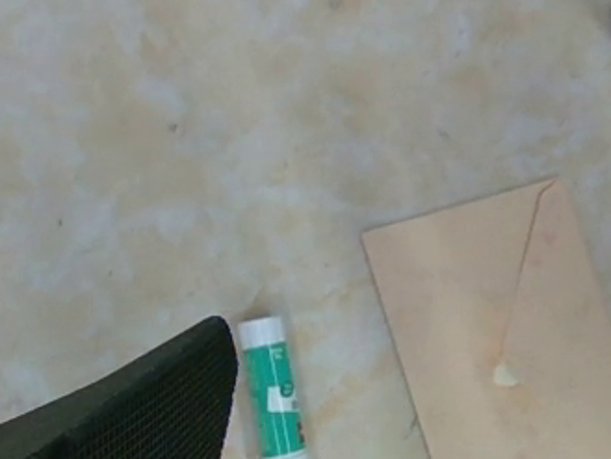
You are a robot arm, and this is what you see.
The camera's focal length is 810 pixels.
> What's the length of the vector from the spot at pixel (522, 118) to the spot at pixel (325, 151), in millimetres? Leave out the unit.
106
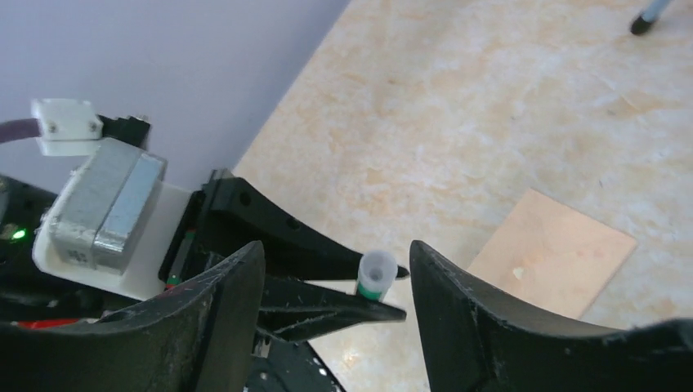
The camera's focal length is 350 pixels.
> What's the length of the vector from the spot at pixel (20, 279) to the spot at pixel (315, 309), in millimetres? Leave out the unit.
144
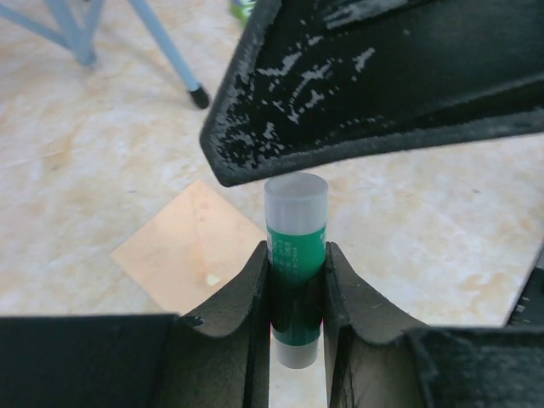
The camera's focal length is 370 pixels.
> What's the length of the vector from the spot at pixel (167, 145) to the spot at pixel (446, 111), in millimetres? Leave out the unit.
374
